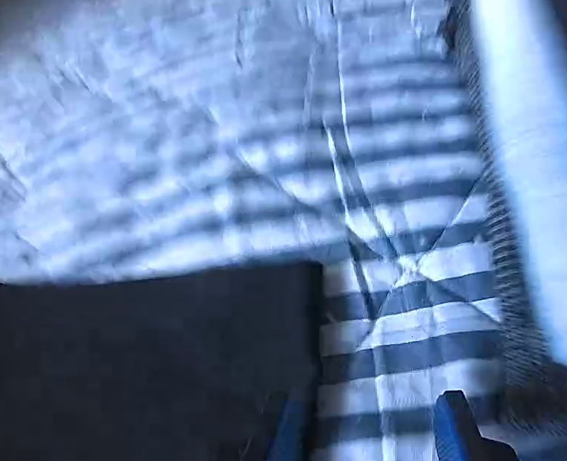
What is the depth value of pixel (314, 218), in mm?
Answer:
175
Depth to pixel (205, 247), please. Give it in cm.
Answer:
18.5
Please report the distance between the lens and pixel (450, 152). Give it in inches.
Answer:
6.8
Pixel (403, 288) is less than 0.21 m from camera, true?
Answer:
yes
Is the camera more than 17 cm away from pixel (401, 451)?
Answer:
no
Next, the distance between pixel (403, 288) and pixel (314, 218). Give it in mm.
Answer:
45
